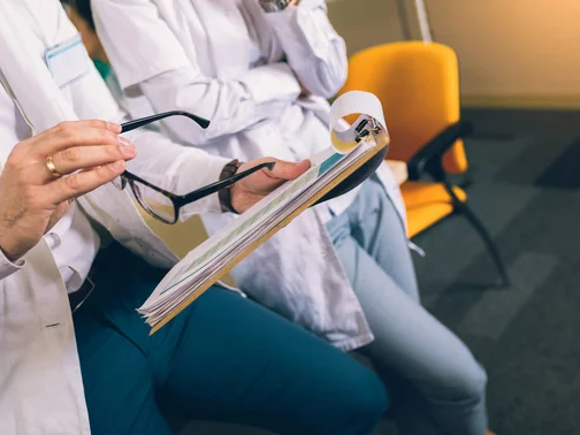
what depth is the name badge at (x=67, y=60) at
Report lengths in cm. 113.3 cm
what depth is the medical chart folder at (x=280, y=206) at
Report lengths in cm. 89.0 cm
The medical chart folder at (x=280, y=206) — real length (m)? 0.281 m
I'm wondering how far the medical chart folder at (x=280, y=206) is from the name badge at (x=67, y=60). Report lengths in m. 0.383 m
